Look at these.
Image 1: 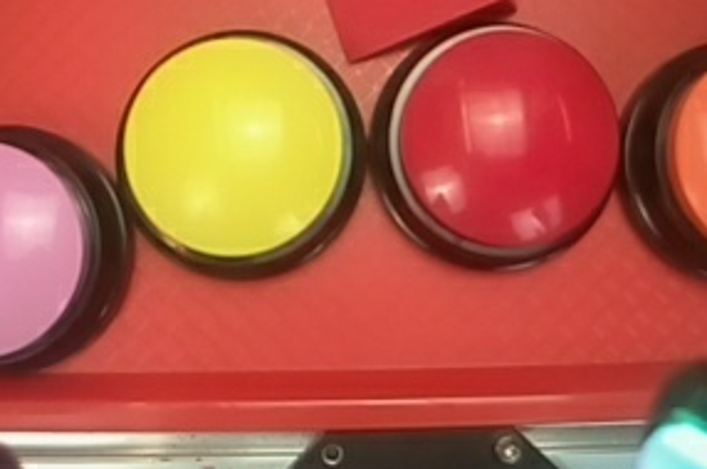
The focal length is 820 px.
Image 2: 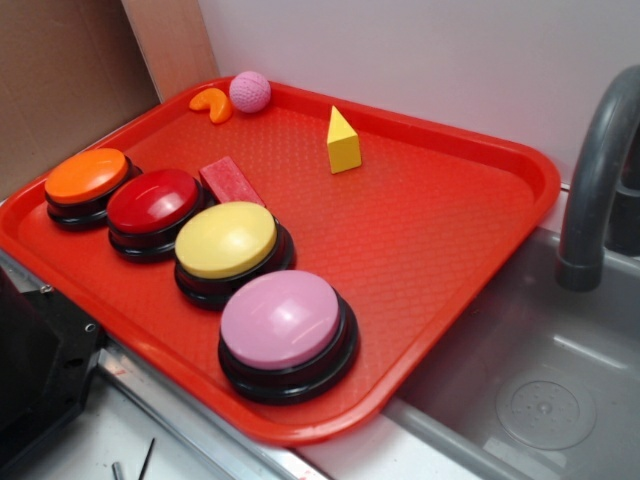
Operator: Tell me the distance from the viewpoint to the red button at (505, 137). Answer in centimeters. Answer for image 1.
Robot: Looking through the camera, the red button at (505, 137) is about 26 cm away.
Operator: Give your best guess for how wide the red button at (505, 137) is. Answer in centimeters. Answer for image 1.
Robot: The breadth of the red button at (505, 137) is about 8 cm.
